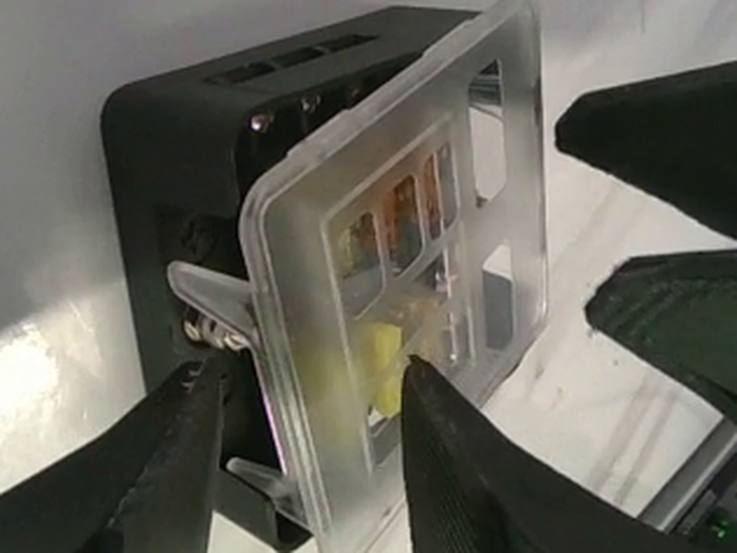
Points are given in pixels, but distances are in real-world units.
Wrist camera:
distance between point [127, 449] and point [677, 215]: 32.1 cm.
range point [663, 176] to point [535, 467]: 13.1 cm.
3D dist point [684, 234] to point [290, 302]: 29.5 cm.
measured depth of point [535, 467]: 10.1 cm.
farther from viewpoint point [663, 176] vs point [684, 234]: Point [684, 234].
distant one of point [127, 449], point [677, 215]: Point [677, 215].
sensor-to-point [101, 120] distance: 15.2 cm.
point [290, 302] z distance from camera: 13.4 cm.
